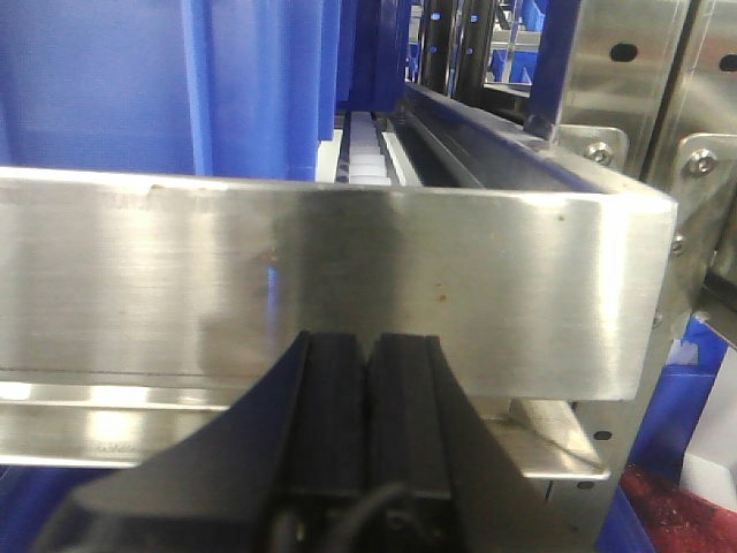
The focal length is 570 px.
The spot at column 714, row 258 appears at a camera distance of 31.9 centimetres.
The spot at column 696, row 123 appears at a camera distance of 28.2 centimetres.
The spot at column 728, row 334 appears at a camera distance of 32.8 centimetres.
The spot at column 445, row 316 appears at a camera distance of 17.9 centimetres.
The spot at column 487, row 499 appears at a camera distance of 6.9 centimetres.
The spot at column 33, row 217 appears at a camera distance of 17.3 centimetres.
